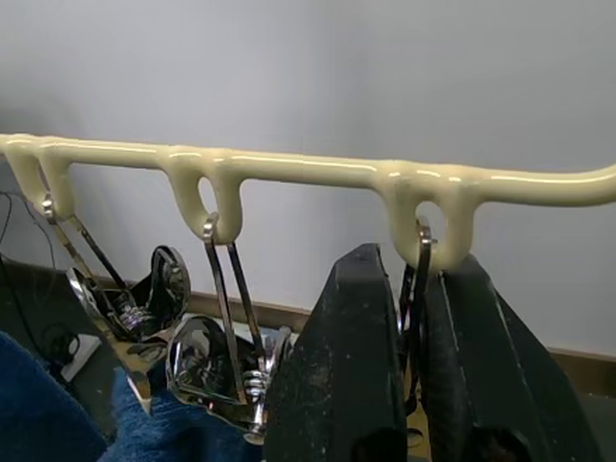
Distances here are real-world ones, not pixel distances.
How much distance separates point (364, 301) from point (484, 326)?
1.6 cm

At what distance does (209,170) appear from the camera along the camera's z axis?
3.73 inches

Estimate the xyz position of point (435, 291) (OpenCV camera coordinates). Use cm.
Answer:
(1.9, 0.9, 8.1)

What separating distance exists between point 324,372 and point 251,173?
0.04 meters

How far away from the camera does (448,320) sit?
0.07 m

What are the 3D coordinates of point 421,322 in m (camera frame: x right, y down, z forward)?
(0.018, 0.014, 0.085)

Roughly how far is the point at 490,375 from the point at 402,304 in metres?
0.03

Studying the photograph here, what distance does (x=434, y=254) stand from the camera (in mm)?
84

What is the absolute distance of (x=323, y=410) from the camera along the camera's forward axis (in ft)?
0.21

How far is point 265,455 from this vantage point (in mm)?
62

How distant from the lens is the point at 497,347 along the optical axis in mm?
69

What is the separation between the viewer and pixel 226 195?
0.10 meters

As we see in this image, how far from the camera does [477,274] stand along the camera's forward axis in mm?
81

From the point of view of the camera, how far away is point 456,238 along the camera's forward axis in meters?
0.08

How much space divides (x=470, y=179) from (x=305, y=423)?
4.1 cm

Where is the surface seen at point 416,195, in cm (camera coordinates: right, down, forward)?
(1.6, -0.5, 8.3)

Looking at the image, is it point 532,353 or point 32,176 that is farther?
point 32,176

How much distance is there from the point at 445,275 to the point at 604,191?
0.98 inches

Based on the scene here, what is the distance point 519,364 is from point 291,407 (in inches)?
1.11
